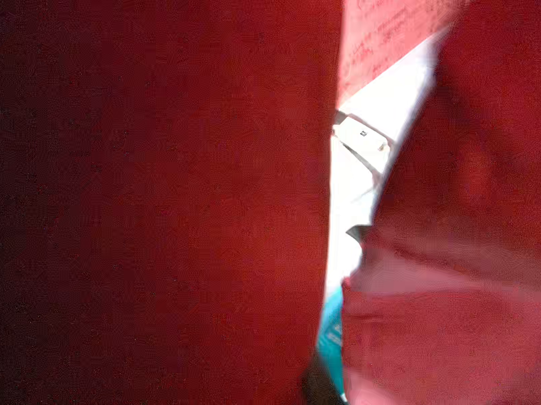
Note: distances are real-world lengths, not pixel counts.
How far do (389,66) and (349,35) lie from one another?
14.9cm

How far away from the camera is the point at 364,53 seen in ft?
1.708

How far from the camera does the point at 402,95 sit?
0.452m

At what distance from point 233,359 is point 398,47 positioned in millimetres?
692

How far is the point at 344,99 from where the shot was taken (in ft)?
1.902

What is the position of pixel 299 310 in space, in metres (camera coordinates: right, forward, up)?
(0.009, 0.072, -0.032)

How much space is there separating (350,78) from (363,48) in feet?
0.204

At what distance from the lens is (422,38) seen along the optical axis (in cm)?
54.6

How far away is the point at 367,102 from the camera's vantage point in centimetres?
49.2

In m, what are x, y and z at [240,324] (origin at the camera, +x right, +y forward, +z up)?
(-0.008, 0.064, -0.031)

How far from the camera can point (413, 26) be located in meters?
0.519

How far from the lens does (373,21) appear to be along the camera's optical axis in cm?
48.2

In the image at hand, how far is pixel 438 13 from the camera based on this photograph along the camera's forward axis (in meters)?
0.519

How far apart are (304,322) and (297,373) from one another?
0.041 feet

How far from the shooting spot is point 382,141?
38.8cm

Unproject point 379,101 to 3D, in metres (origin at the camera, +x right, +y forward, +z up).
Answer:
(0.229, 0.475, 0.200)
